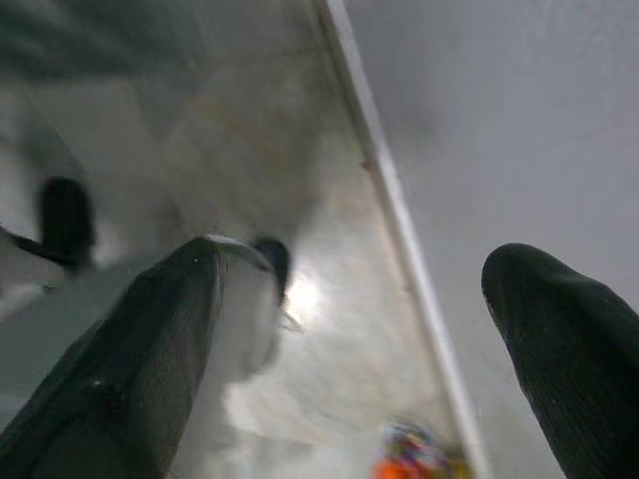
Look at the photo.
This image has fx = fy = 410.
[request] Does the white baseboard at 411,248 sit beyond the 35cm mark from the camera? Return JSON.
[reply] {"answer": true}
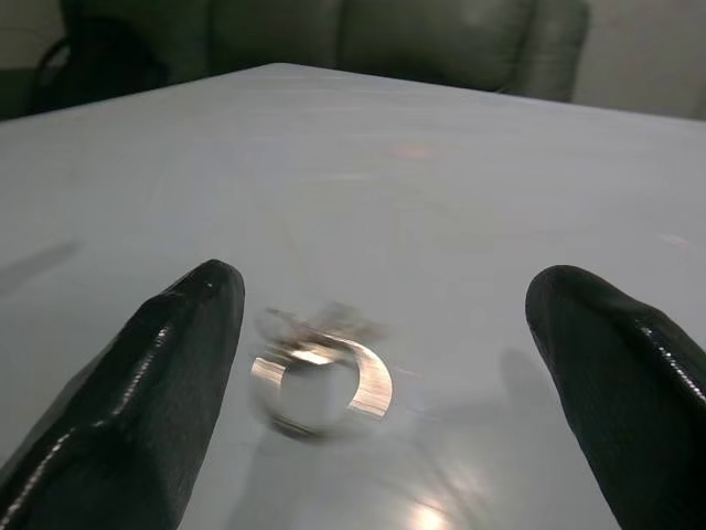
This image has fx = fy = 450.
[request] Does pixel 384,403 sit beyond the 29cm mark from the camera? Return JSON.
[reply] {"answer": false}
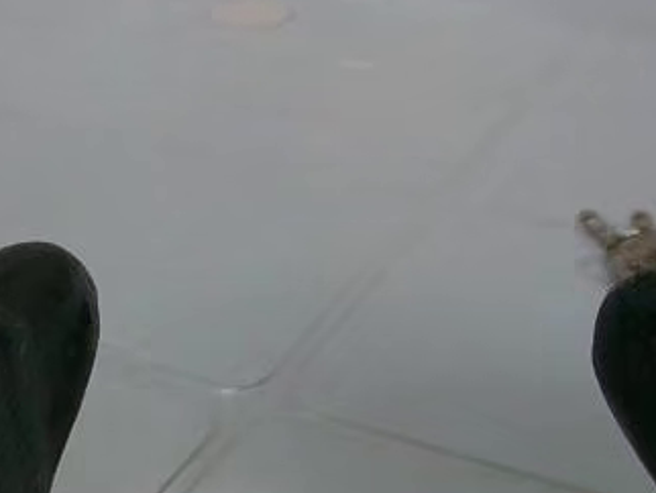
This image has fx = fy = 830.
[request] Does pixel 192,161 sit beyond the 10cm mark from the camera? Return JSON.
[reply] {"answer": true}
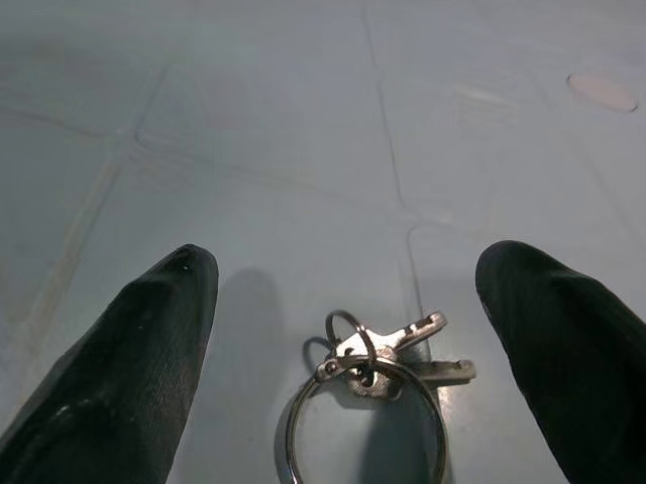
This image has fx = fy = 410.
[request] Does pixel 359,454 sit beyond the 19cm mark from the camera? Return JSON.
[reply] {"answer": false}
